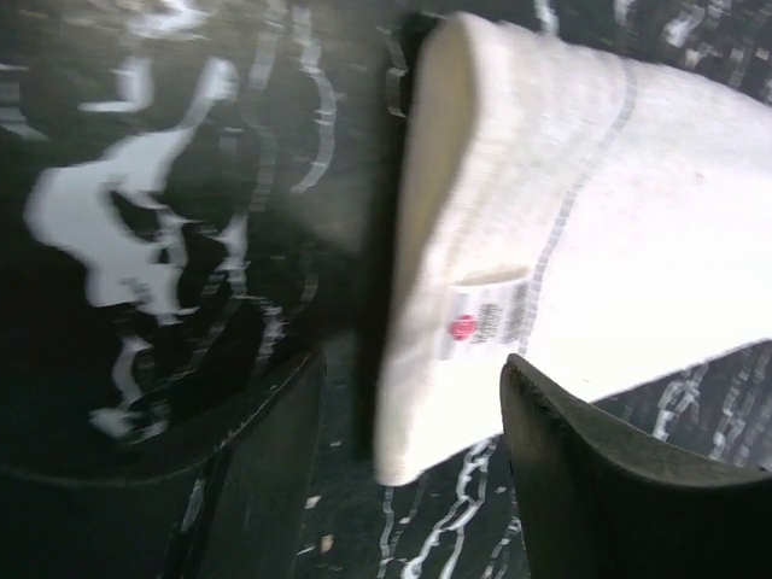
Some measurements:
tool tip to the white label along axis ... 21 mm.
fingertips to the towel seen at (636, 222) along approach axis ... 80 mm.
the white label lateral offset from the fingertips ... Right 24 mm.
sideways move to the towel ... Right 93 mm.
